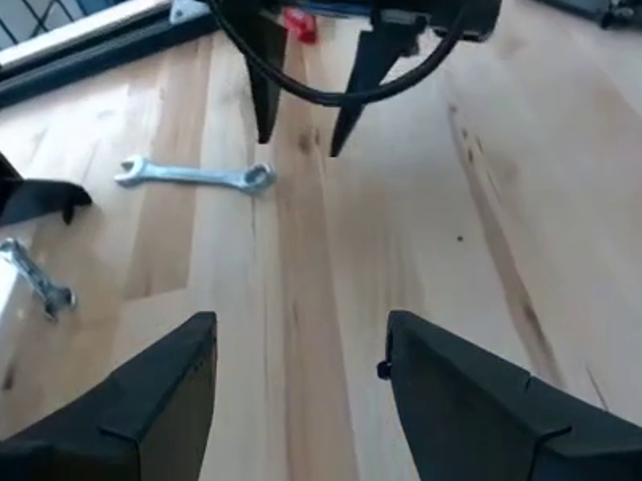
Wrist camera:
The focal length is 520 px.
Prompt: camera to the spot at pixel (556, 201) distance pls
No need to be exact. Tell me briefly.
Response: About 27 centimetres.

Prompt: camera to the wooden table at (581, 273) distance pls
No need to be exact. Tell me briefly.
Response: About 25 centimetres.

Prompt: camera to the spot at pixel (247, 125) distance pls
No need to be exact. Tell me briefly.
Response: About 39 centimetres.

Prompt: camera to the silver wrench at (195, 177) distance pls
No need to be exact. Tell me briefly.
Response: About 36 centimetres.

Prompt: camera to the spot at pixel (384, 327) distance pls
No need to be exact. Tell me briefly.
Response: About 25 centimetres.

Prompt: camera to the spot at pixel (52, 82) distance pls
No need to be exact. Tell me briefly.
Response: About 54 centimetres.

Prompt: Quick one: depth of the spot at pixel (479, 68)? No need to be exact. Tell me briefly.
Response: 36 centimetres or so.

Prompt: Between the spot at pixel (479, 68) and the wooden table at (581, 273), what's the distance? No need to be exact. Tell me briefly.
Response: Straight line: 17 centimetres.

